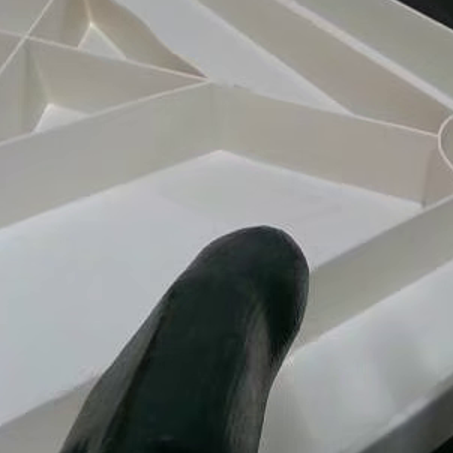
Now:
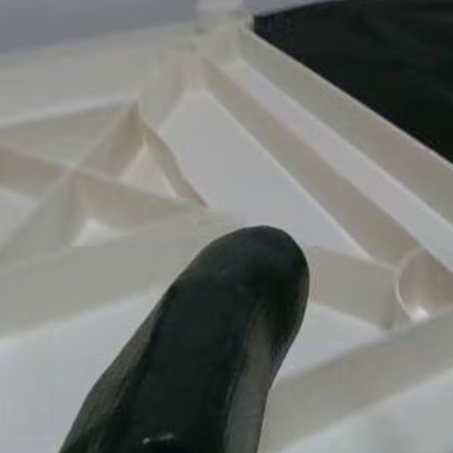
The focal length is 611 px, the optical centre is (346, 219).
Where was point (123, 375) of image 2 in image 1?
on the gripper
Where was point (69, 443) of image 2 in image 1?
on the gripper
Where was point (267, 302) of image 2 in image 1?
on the gripper
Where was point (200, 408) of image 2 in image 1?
on the gripper
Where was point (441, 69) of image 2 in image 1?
out of view
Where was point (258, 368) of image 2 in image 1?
on the gripper
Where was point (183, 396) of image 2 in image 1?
on the gripper
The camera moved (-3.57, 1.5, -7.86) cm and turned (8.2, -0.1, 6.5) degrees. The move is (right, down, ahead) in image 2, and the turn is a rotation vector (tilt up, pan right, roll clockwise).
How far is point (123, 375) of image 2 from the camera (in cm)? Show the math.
Match in image 1: it moves with the camera, so can't triangulate
Estimated depth ≈ 6.3 cm
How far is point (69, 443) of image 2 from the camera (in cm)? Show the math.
Match in image 1: it moves with the camera, so can't triangulate
Estimated depth ≈ 6.1 cm
